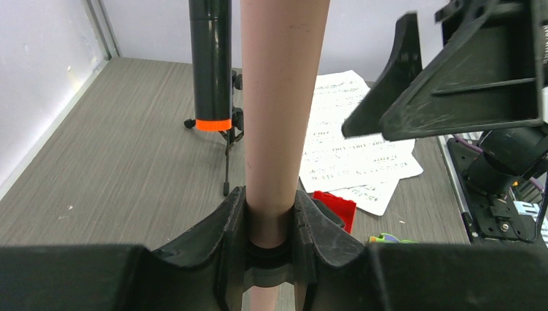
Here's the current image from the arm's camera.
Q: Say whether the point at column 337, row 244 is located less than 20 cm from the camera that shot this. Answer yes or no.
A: Yes
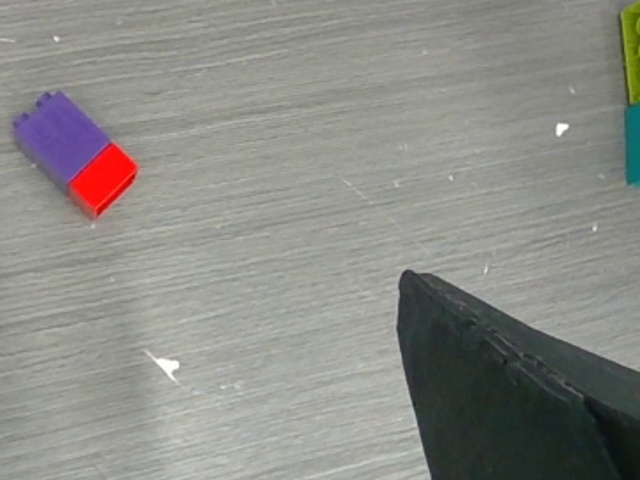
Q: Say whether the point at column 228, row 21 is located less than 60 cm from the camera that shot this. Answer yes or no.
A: Yes
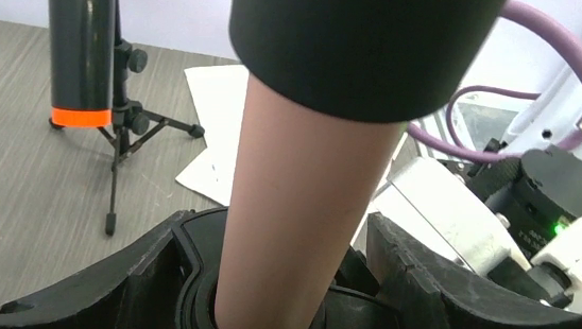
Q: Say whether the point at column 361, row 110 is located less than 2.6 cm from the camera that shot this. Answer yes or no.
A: No
